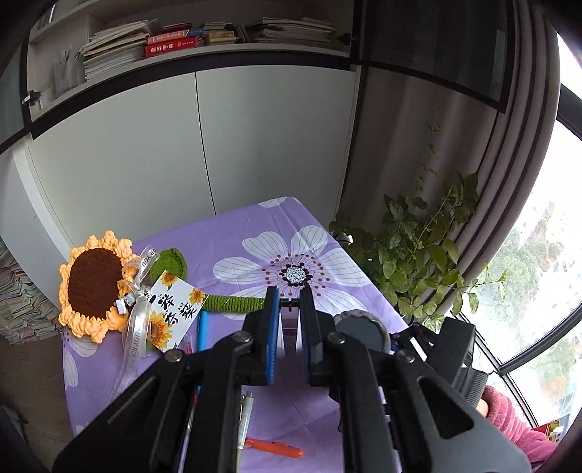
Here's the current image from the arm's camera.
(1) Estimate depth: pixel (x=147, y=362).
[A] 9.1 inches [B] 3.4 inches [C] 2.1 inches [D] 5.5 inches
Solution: A
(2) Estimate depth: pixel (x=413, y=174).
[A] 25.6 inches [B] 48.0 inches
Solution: A
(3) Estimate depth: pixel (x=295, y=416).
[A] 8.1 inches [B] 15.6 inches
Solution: A
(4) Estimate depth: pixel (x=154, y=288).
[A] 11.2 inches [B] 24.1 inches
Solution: A
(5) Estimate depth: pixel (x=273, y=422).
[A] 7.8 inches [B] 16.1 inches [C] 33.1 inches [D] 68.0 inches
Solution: A
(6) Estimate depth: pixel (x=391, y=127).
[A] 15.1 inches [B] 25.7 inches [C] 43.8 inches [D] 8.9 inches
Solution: B
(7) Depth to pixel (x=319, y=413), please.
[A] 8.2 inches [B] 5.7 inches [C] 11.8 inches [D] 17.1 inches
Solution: A
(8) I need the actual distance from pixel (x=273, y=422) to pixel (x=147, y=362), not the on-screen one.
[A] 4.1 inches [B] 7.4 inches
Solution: B
